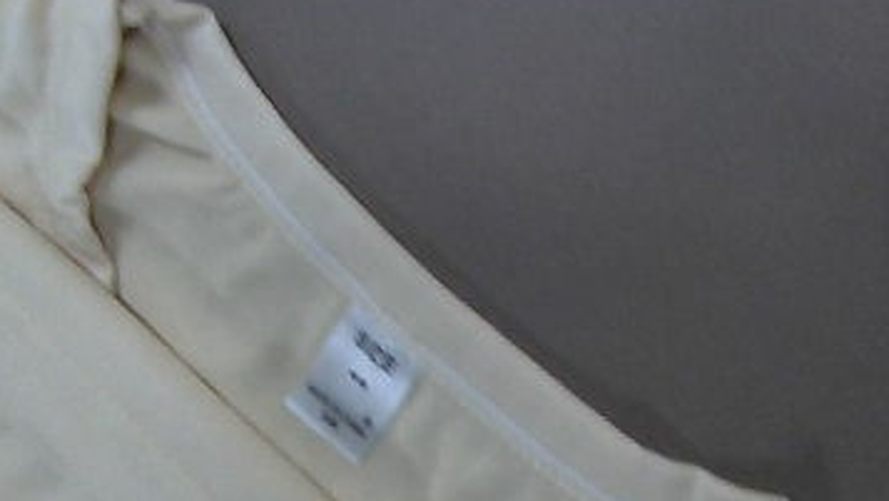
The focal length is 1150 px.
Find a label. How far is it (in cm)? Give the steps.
Position in the image: (352, 382)
Edges: (318, 355), (396, 414)
Span in the image = sqrt((396 - 318)^2 + (414 - 355)^2) = 98 px
True span ≈ 2.2 cm
Depth = focal length * true span / span in the image = 1150 * 2.2 / 98 = 25.8 cm
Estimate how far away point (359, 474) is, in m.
0.247
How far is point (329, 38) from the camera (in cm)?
23.5
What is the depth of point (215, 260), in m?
0.257
